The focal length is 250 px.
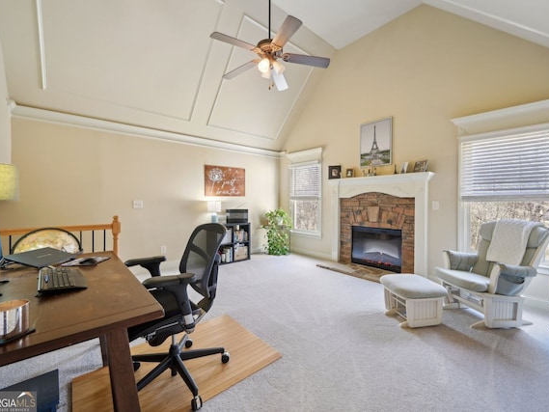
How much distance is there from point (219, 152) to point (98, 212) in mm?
2304

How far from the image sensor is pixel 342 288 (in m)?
3.43

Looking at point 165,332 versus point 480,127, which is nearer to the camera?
point 165,332

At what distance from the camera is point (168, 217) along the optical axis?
451 cm

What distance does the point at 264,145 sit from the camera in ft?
18.9

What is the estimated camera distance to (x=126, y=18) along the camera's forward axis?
315cm

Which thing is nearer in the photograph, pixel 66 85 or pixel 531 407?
pixel 531 407

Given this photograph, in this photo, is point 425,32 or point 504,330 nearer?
point 504,330

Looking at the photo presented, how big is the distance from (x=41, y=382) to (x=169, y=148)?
3767 millimetres

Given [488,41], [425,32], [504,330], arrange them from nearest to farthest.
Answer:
[504,330] → [488,41] → [425,32]

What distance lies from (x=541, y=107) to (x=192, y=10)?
433 cm

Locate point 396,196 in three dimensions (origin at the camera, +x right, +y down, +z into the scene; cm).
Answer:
(196, -15, 394)

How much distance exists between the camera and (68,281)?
1.33 metres

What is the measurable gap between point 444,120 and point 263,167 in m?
3.60

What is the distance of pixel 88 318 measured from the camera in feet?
3.21

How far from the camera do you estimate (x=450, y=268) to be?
2.84 meters

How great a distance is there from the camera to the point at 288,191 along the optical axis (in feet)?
19.4

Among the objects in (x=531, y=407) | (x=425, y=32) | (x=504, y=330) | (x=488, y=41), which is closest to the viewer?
(x=531, y=407)

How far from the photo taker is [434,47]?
3456mm

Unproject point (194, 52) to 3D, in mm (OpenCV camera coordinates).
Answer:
(-1166, -2257, 3738)

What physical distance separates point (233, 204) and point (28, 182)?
309 cm

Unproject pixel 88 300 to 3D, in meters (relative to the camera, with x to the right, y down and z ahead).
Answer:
(-0.83, 0.42, 1.16)

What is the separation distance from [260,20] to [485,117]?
11.1 ft
